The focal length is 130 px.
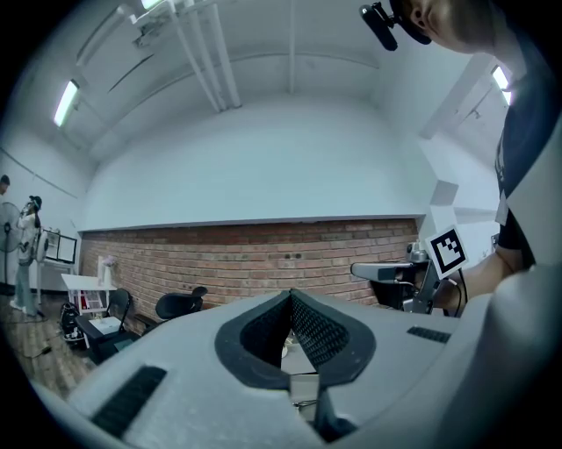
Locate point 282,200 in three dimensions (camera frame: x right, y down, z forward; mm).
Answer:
(-15, -150, 810)

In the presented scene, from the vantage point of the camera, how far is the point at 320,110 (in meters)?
1.088

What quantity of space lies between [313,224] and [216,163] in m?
0.863

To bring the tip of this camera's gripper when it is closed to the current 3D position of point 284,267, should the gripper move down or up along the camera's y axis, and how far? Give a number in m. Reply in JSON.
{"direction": "down", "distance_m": 0.221}

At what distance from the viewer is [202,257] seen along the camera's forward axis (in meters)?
0.853

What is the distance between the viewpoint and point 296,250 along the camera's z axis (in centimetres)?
85.8

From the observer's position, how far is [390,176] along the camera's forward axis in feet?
2.820

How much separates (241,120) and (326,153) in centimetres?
87.3

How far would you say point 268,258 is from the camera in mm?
847

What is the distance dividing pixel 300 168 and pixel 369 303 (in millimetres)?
1048

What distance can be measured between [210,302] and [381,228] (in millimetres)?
1351

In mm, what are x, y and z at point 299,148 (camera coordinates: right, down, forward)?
(115, -580, 926)

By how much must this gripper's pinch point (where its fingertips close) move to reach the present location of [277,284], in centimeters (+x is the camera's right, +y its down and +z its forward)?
(-5.2, 32.9, 68.9)

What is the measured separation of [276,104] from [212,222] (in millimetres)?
1352

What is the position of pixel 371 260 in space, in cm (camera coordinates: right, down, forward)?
(60.4, 25.6, 82.0)

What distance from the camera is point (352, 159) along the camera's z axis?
89.8 cm

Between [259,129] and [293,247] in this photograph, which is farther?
[259,129]

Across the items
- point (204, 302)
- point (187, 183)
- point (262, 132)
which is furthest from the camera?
point (262, 132)

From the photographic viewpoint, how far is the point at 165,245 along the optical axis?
880mm

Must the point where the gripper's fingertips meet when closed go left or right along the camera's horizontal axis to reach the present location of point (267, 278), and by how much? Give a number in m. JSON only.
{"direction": "left", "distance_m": 0.119}

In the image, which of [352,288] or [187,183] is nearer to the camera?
[352,288]

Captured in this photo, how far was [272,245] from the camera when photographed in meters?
0.868

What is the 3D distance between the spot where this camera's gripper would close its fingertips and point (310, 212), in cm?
70.2

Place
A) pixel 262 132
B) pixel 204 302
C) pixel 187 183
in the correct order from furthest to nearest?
1. pixel 262 132
2. pixel 187 183
3. pixel 204 302

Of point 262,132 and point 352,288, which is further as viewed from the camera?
point 262,132

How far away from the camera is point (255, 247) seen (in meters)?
0.867

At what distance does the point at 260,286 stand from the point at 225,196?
2.064 feet
